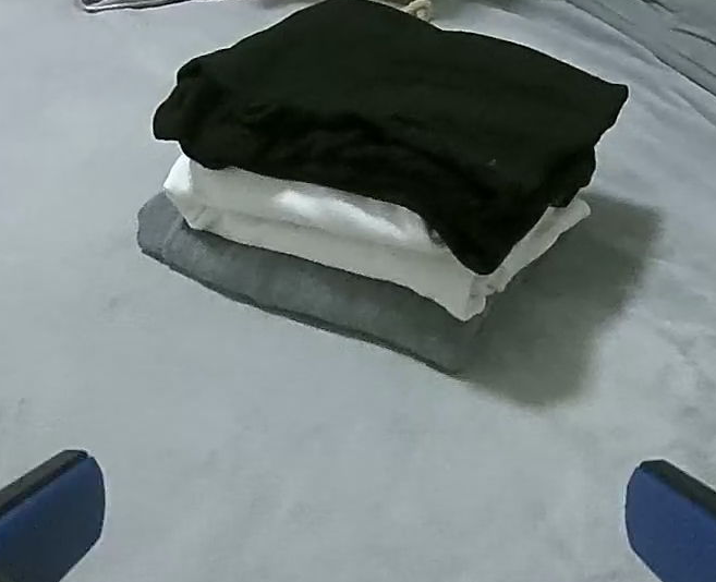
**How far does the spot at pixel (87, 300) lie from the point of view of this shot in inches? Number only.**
15.6

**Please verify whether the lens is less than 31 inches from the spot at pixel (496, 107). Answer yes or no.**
yes

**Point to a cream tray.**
no cream tray in view

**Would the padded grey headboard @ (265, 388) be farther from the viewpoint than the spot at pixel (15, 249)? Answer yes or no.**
not in frame

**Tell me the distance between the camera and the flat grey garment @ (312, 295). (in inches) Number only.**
14.8

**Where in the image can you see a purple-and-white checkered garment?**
not found

